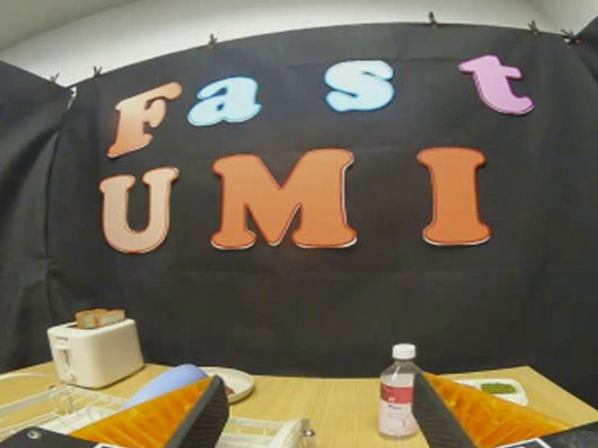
* **pixel (297, 288) distance from viewpoint:** 30.9 inches
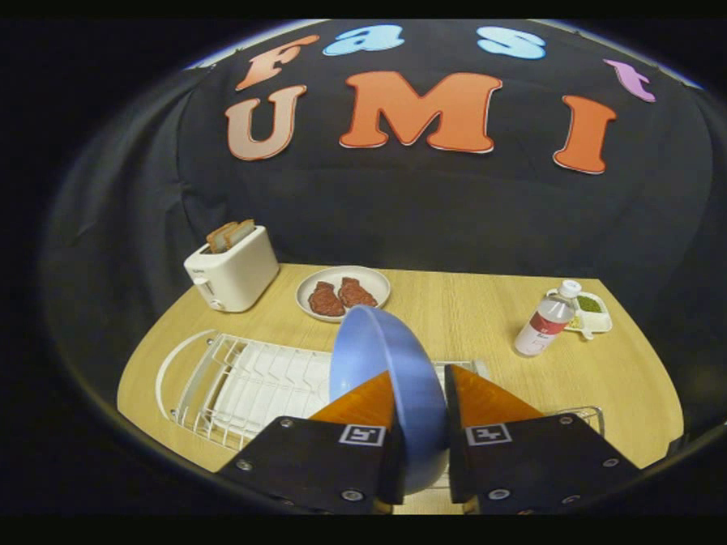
* **pixel (261, 205) distance from viewpoint:** 26.3 inches
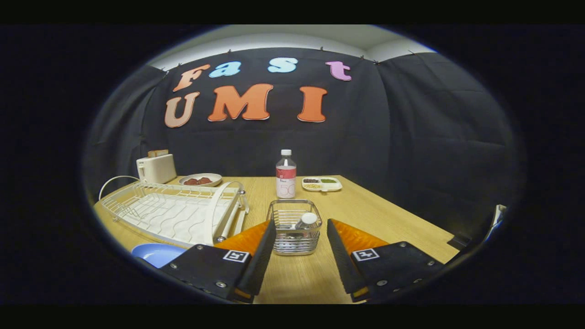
* **the capped bottle near (286, 174) distance from viewpoint:** 17.3 inches
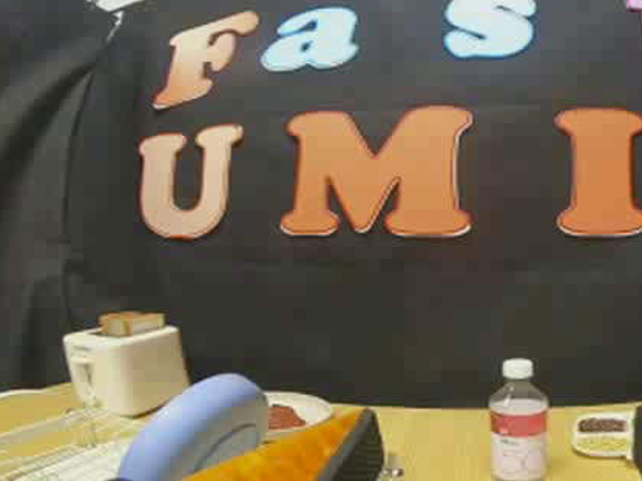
* **the bottle near (517, 423) distance from viewpoint:** 17.1 inches
